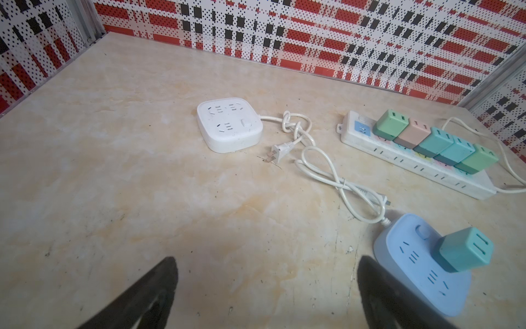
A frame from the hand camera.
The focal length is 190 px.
Exceeds 50 millimeters in width: the white square strip at (229, 125)?
[A] No
[B] Yes
=> B
For the log: distance between the single seated plug at (463, 254) and the long white power strip at (412, 166)?
[A] 397 millimeters
[B] 95 millimeters
[C] 194 millimeters
[D] 47 millimeters
=> C
How far is the blue square strip at (421, 281) from the white square strip at (229, 125)?
[A] 71 millimeters
[B] 150 millimeters
[C] 317 millimeters
=> C
Estimate the distance between the camera and the white square strip at (229, 125).
[A] 596 millimeters
[B] 301 millimeters
=> B
